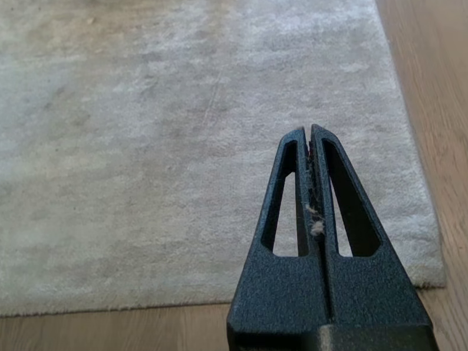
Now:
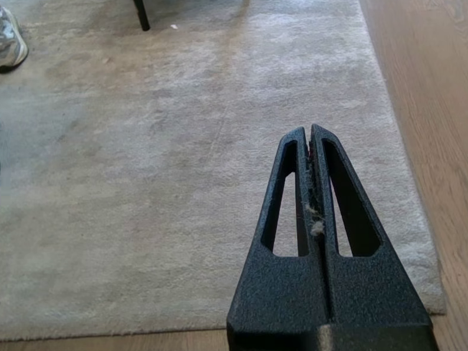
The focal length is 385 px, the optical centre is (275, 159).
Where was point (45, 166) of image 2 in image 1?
[32, 137]
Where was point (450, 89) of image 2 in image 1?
[457, 51]
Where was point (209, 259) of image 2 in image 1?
[205, 233]
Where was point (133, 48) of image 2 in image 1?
[119, 6]
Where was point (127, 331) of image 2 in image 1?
[124, 307]
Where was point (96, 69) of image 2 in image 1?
[80, 30]
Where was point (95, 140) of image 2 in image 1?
[83, 109]
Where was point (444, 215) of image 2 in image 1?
[447, 185]
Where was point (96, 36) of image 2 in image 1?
out of view
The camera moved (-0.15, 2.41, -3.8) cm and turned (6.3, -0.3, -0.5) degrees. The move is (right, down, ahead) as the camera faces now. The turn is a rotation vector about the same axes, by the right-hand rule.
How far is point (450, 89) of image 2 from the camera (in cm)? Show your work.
Match in image 1: (457, 51)
Lens distortion: small
Without the rotation = (457, 51) rotated by (-6.3, 0.3, 0.5) degrees = (456, 97)
Shift in y = 97 - 89 = 8 px, too small to triangulate
Depth ≈ 101.8 cm
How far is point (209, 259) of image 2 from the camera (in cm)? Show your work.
Match in image 1: (205, 233)
Lens distortion: small
Without the rotation = (205, 233) rotated by (-6.3, 0.3, 0.5) degrees = (204, 277)
Shift in y = 277 - 259 = 18 px
Pixels from centre = 277 - 159 = 118 px
Depth = (focal length * move down - pixels from centre * move ahead) / shift = (385 * 2.41 - 118 * (-3.8)) / 18 = (927.85 - (-448.4)) / 18 = 1376.25 / 18 = 76.5 cm
